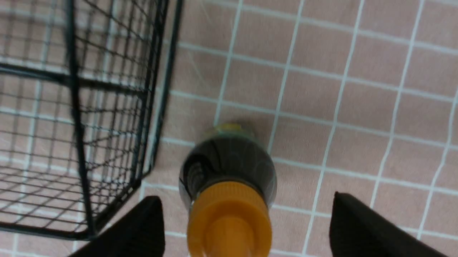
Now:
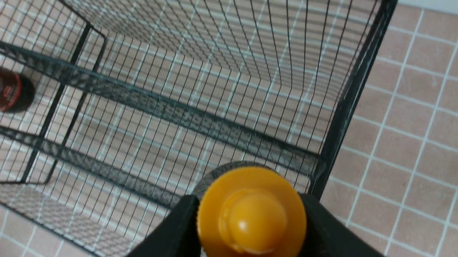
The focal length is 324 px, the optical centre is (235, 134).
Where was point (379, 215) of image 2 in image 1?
[269, 38]
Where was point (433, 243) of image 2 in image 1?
[341, 62]
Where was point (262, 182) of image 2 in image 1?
moved
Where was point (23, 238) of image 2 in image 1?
out of view
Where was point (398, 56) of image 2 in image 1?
out of view
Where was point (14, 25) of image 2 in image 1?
out of view
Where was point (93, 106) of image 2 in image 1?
out of view
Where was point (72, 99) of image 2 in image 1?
out of view
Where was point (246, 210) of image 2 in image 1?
moved
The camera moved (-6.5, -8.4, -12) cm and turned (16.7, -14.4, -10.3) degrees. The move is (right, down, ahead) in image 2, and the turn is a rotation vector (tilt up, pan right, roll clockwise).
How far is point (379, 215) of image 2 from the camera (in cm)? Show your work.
In image 1: (269, 38)
Lens distortion: small
Without the rotation = (269, 38) rotated by (-16.7, 14.4, 10.3) degrees = (361, 147)
Parallax in y = 147 - 215 = -68 px
Pixels from centre = 147 - 134 = 13 px
Depth = (focal length * move down - pixels from centre * move ahead) / parallax = (324 * (-8.4) - 13 * (-12)) / (-68) = (-2721.6 - (-156)) / (-68) = -2565.6 / (-68) = 37.7 cm
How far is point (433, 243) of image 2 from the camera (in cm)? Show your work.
In image 1: (341, 62)
Lens distortion: small
Without the rotation = (341, 62) rotated by (-16.7, 14.4, 10.3) degrees = (443, 185)
Parallax in y = 185 - 243 = -58 px
Pixels from centre = 185 - 134 = 51 px
Depth = (focal length * move down - pixels from centre * move ahead) / parallax = (324 * (-8.4) - 51 * (-12)) / (-58) = (-2721.6 - (-612)) / (-58) = -2109.6 / (-58) = 36.4 cm
